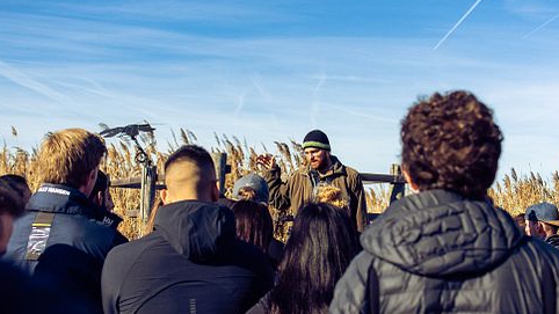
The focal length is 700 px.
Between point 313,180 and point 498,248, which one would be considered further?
point 313,180

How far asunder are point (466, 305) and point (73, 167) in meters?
2.35

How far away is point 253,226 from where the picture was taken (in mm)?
3960

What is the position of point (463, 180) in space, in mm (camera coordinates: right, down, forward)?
(567, 72, 2119)

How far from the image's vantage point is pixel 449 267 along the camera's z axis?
1951 millimetres

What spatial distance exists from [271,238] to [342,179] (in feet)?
8.89

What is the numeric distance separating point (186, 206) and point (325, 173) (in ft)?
12.3

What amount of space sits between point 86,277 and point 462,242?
6.82 feet

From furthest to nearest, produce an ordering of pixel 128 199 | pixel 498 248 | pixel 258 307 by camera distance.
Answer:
pixel 128 199, pixel 258 307, pixel 498 248

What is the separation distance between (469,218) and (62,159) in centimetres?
234

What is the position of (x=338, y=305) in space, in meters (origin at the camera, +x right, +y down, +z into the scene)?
(0.18, 0.45, 2.09)

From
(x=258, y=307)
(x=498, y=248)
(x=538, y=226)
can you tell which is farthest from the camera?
(x=538, y=226)

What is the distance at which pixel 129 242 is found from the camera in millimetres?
3196

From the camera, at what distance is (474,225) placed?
1993mm

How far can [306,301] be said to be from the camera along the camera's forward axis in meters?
2.81

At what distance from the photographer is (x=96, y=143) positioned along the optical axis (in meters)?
3.83

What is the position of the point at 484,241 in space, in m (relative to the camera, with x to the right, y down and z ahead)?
(0.59, 0.24, 1.98)

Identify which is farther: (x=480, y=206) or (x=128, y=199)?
(x=128, y=199)

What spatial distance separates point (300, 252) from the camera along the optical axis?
288 cm

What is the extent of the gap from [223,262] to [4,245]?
3.44 ft

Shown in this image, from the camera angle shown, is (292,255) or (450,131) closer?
(450,131)

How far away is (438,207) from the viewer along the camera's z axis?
2038 millimetres

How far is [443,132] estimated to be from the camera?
214 cm
